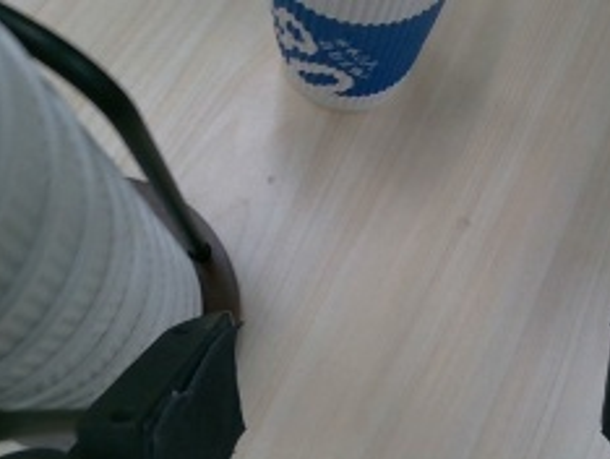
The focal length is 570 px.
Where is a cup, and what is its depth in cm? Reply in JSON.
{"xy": [350, 40], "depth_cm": 19.5}
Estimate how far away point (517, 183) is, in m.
0.256
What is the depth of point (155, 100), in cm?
24.3
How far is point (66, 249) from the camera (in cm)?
10.3
